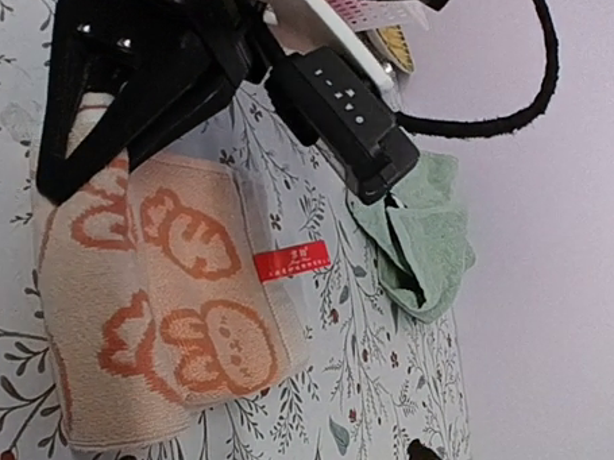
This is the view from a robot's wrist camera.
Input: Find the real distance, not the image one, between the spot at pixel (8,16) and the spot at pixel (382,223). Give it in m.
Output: 0.35m
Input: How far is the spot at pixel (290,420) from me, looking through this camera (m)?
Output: 0.26m
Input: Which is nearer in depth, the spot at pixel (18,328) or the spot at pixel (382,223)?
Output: the spot at pixel (18,328)
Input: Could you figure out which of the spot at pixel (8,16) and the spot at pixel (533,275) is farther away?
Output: the spot at pixel (533,275)
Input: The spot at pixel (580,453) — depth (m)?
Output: 0.48m
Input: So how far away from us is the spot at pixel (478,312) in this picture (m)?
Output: 0.60m
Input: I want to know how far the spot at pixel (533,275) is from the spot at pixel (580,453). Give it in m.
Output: 0.25m
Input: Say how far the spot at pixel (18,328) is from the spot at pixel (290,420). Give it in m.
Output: 0.17m
